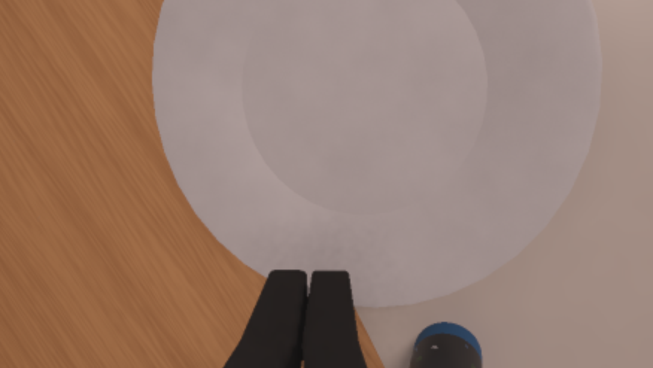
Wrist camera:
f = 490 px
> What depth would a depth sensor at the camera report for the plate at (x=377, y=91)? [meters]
Approx. 0.282 m.
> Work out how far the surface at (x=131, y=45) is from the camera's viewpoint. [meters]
Approx. 0.328 m.
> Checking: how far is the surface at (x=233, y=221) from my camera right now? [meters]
Approx. 0.314 m.
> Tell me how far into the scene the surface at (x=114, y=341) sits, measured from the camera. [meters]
Approx. 0.380 m.
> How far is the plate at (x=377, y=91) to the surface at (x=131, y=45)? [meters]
Approx. 0.170 m.
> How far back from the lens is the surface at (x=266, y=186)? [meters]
Approx. 0.311 m.
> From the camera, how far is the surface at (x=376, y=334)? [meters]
Approx. 0.316 m.
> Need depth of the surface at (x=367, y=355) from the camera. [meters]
Approx. 0.320 m.
